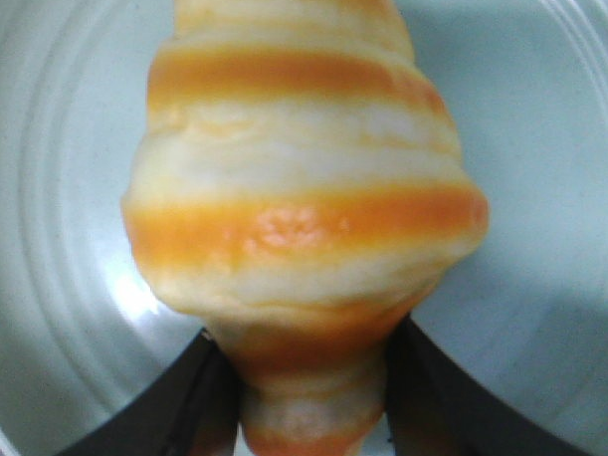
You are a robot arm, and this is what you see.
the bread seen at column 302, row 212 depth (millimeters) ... 78
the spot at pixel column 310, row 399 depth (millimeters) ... 97
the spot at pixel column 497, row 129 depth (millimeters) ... 137
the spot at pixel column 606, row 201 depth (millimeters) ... 135
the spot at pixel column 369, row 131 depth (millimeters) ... 85
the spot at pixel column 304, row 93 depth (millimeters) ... 83
